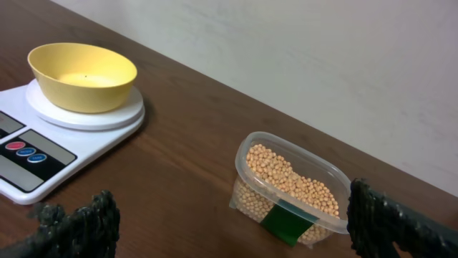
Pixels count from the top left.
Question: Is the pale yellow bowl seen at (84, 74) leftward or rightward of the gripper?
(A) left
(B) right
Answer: A

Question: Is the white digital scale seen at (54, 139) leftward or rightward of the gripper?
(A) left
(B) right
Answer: A

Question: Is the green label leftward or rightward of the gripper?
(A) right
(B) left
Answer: A

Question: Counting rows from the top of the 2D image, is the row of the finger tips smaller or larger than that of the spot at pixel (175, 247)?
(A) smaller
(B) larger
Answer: A

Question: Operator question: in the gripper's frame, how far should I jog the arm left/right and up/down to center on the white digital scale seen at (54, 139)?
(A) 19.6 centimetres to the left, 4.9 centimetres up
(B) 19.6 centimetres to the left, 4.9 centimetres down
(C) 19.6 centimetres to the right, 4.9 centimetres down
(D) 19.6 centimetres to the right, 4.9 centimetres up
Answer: B

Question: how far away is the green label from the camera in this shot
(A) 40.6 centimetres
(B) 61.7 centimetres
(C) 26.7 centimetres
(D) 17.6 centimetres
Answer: C

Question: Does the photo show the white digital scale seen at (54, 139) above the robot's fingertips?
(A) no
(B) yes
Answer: B

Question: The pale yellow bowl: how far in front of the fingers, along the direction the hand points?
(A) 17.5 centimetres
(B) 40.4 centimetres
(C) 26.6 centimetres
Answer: C

